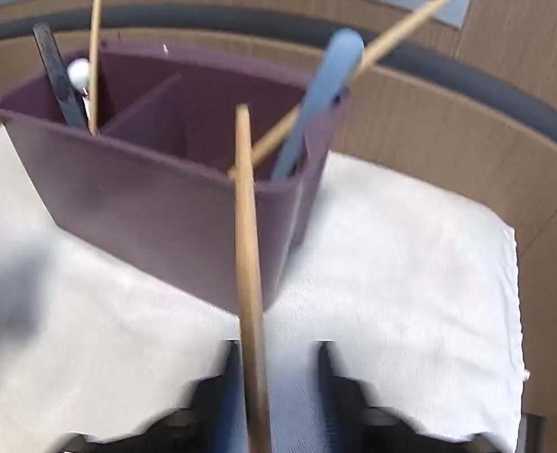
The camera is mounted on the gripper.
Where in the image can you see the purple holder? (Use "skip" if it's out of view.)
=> (144,192)
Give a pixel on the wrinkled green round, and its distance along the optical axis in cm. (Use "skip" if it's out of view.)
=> skip
